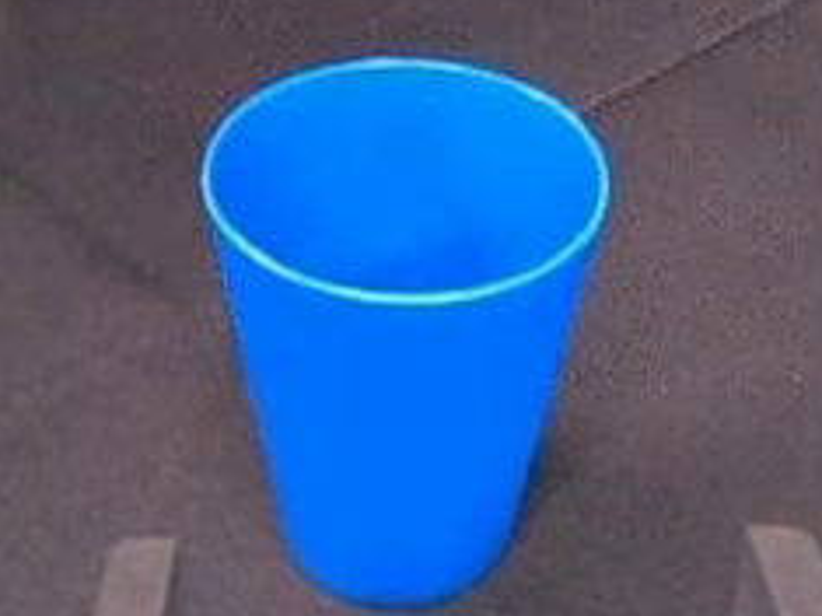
Input: Longest side of the blue cup located at (411, 208) — how long, in mm?
Output: 91 mm
Input: how wide the blue cup located at (411, 208) is, in mm?
Output: 56 mm
Input: Need depth of the blue cup located at (411, 208) from the camera. [mm]
Output: 255 mm
